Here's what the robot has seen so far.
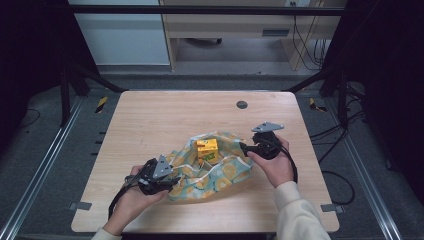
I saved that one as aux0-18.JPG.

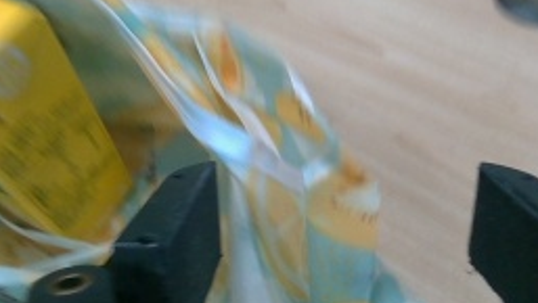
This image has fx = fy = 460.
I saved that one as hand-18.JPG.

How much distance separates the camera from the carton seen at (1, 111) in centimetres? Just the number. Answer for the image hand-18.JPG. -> 14.3
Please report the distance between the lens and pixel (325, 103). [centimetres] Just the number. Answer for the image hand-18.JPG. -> 25.5
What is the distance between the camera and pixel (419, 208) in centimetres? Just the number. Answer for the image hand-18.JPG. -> 21.7
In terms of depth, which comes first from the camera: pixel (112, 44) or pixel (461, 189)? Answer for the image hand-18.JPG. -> pixel (112, 44)
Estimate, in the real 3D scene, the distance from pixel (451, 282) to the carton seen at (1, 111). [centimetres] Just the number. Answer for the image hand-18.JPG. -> 18.4
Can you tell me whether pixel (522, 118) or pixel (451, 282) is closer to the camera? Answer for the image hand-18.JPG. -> pixel (451, 282)
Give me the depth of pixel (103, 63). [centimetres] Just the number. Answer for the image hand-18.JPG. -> 18.8
